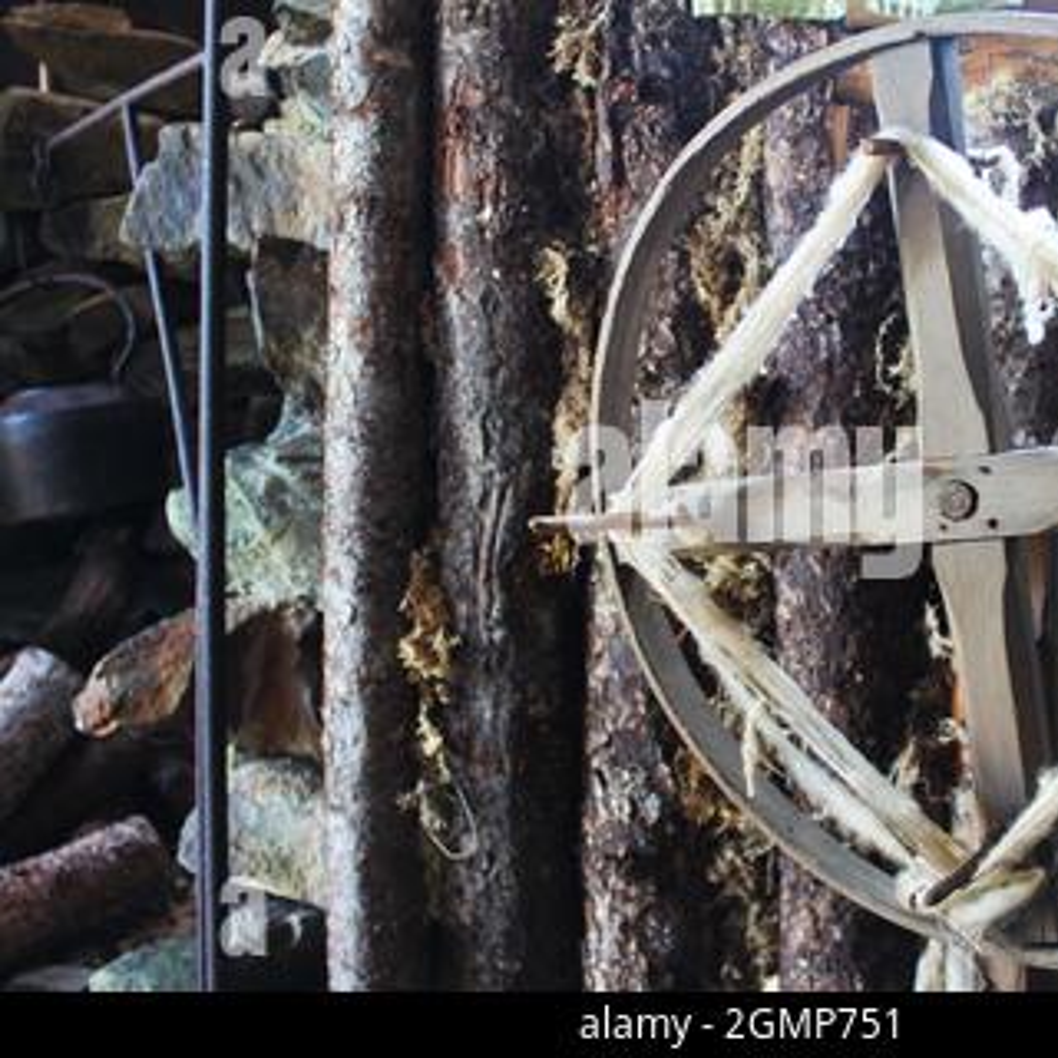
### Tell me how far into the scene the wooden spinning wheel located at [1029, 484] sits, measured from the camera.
161 cm

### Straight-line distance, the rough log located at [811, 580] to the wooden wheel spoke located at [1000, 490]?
44 cm

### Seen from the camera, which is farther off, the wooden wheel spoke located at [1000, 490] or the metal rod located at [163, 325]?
the metal rod

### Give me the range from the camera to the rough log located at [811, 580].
204 cm

